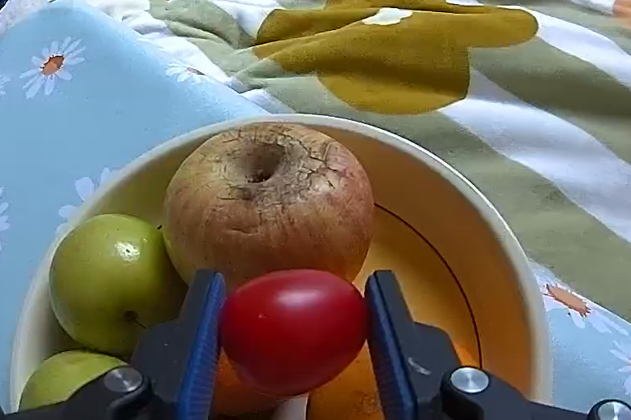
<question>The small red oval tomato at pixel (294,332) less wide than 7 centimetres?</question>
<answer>Yes</answer>
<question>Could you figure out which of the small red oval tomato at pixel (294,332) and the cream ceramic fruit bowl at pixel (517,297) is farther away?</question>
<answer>The cream ceramic fruit bowl is further.</answer>
